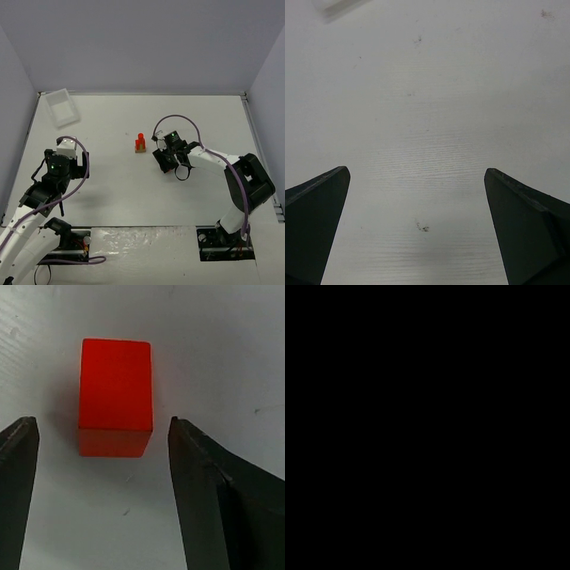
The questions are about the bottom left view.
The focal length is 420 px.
How far off is the loose red block near (115, 394) from whoever took this picture, in cm? -> 13.9 centimetres
I need the width of the loose red block near (115, 394). Report lengths in cm. -> 2.4 centimetres
